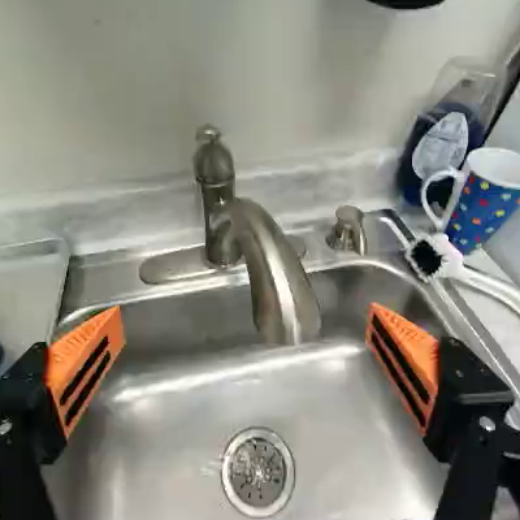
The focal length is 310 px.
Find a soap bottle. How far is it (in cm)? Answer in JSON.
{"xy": [451, 126], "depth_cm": 41.8}
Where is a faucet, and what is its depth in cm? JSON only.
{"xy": [280, 291], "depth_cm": 22.5}
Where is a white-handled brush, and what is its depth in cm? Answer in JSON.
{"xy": [433, 259], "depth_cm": 42.8}
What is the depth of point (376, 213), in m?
0.56
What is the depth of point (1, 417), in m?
0.10
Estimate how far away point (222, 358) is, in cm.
56.7
